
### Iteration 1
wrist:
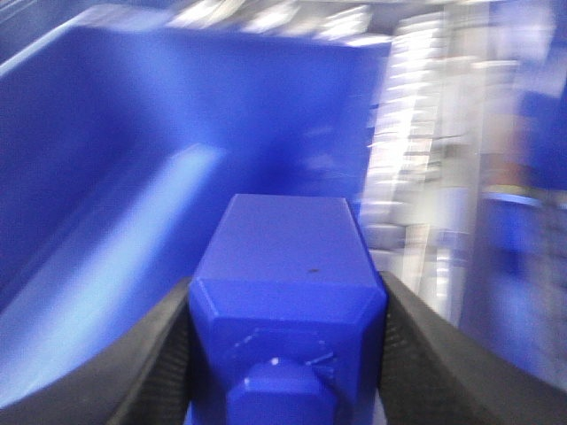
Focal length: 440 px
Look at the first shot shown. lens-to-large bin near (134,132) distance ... 55 cm

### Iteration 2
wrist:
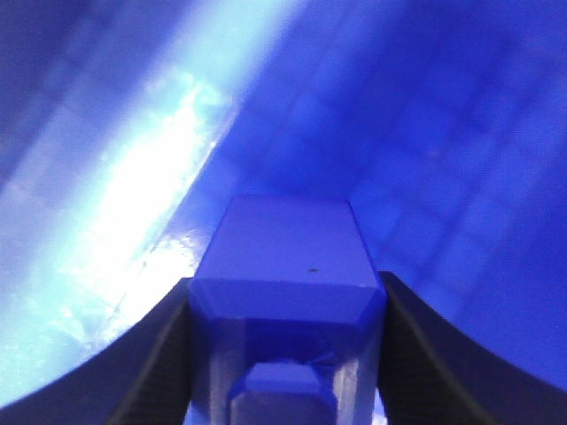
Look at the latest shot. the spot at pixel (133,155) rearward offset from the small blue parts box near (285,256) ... 17 cm
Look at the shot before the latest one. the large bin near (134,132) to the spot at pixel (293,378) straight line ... 51 cm
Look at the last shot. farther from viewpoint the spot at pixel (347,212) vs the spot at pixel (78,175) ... the spot at pixel (78,175)
